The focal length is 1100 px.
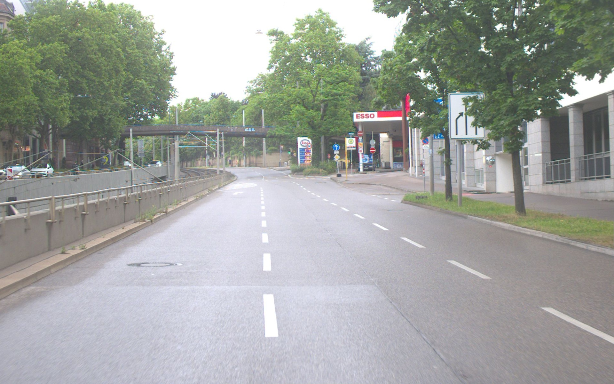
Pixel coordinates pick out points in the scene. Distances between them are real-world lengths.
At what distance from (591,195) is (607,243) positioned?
72.6 feet

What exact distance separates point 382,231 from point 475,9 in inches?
268

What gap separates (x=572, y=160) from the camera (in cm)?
4990

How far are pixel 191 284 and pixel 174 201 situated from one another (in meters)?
25.4

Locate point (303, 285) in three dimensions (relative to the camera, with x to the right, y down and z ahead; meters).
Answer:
(-0.01, 1.26, 14.20)

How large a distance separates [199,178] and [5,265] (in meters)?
40.0

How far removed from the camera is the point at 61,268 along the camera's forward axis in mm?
15427

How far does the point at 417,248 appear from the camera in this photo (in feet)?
69.6

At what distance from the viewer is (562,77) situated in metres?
30.8

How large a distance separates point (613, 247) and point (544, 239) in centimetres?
370

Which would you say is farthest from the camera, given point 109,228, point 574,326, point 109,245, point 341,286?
point 109,228

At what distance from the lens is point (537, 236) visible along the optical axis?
24795mm

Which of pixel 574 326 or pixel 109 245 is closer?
pixel 574 326

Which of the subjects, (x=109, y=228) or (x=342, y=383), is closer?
(x=342, y=383)

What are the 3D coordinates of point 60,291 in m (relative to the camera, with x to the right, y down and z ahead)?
(-3.00, 1.25, 13.45)

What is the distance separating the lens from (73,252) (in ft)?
57.2

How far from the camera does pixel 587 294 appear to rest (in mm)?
13386

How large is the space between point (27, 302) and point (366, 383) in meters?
5.71

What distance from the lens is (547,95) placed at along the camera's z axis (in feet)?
96.3

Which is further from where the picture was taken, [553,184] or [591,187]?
[553,184]

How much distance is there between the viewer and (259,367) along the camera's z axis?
8.52m

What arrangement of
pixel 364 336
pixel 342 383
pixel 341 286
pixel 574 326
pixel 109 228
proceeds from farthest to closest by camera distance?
pixel 109 228 → pixel 341 286 → pixel 574 326 → pixel 364 336 → pixel 342 383

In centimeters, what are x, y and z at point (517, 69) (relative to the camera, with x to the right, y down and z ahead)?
(566, -313, 2917)
